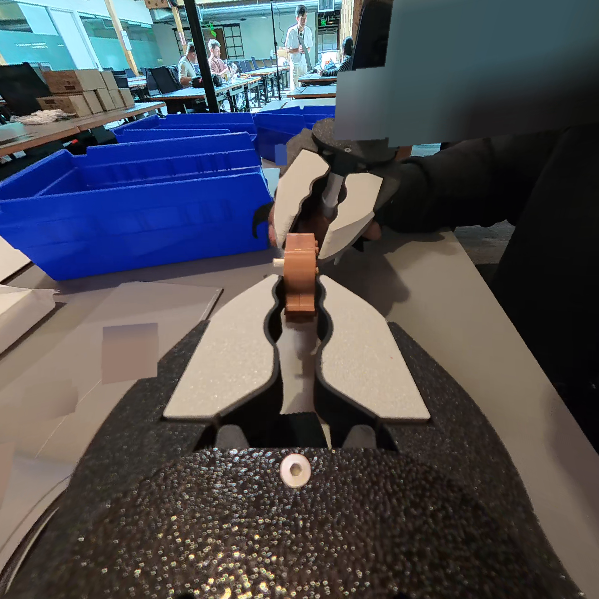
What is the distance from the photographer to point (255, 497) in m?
0.045

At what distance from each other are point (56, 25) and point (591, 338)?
796.6 cm

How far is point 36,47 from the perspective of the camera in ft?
14.177

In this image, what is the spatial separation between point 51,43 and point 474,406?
7.762 metres

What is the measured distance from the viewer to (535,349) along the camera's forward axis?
0.226 metres

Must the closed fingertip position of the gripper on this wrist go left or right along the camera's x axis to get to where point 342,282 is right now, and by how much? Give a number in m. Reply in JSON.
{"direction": "right", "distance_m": 0.049}

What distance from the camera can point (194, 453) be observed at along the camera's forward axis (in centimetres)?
5.6

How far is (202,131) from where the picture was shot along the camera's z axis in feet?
1.760

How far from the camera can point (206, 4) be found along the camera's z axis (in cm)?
472.0

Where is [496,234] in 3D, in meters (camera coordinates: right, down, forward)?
(1.407, -0.468, 1.798)

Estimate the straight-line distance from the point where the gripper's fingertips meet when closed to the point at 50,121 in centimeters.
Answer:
279.7

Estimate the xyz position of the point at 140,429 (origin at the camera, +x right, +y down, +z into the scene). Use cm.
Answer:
(-3.8, 3.1, 6.0)

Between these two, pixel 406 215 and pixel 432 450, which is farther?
pixel 406 215

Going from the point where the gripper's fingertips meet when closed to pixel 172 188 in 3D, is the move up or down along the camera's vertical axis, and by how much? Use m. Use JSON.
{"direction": "up", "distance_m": 0.102}

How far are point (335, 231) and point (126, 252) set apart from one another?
26.9cm

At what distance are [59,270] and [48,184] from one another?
132 millimetres

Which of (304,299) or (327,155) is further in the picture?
(327,155)

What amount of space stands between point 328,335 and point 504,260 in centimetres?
30.7

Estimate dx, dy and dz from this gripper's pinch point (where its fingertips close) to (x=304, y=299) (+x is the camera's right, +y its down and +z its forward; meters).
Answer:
(0.003, 0.011, -0.010)

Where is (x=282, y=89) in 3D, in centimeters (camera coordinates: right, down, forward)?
(-29.8, -367.9, 440.0)

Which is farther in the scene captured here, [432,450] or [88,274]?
[88,274]

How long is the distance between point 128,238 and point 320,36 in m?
6.608

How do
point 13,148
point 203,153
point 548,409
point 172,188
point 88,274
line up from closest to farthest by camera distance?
point 548,409 < point 172,188 < point 88,274 < point 203,153 < point 13,148

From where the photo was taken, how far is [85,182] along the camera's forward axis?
1.321ft

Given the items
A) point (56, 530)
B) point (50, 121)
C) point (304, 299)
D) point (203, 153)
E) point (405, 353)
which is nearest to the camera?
point (56, 530)

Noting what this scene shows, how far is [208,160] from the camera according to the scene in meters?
0.426

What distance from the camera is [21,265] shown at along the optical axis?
0.332m
